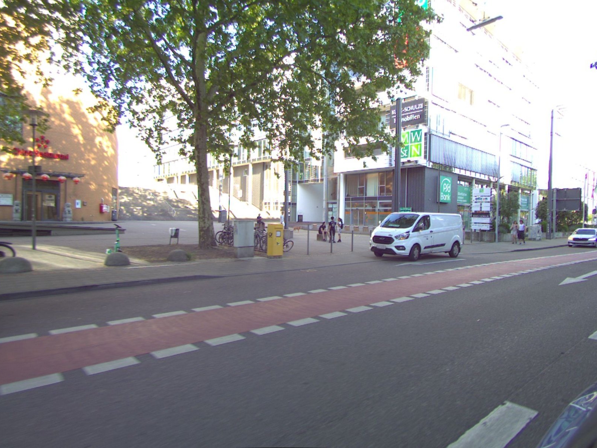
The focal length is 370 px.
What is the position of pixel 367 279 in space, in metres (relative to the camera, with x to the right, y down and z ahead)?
(1.82, 1.42, 9.88)

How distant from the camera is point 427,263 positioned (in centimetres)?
1391

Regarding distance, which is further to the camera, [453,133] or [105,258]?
[453,133]

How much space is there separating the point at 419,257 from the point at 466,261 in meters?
1.91

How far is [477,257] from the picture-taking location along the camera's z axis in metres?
16.8

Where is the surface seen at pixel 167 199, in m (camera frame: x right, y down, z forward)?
(-17.81, -3.14, 49.69)

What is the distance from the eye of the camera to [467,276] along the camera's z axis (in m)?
10.7

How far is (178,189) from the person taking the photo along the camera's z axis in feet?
191

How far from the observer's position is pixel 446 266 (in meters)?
12.8

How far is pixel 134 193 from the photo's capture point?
5019 centimetres

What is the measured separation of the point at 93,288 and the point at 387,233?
1094 centimetres

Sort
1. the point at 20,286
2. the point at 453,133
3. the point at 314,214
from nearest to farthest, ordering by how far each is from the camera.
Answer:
the point at 20,286 < the point at 453,133 < the point at 314,214

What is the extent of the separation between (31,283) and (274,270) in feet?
20.6

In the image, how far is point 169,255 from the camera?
1269 cm

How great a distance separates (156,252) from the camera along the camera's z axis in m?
14.3

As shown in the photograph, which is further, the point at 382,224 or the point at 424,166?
the point at 424,166

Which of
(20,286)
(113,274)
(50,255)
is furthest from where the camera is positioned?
(50,255)

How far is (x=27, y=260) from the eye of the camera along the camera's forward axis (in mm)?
11309

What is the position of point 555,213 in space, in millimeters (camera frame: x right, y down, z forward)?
(27422, -1084, 40643)

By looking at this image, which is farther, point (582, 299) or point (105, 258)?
point (105, 258)

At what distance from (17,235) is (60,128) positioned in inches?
524

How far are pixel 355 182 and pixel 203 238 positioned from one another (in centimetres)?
3015

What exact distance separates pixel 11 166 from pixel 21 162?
69 cm
